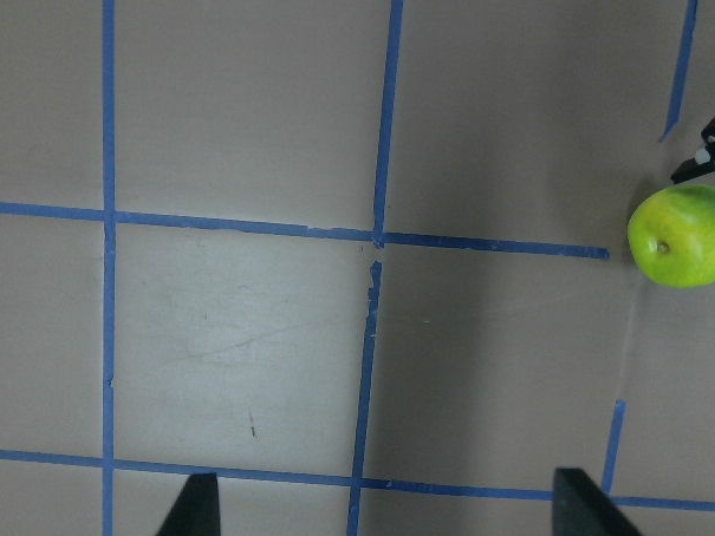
What is the current distance between the fingertips and the green apple at x=671, y=227? Use m. Just the number.

0.371

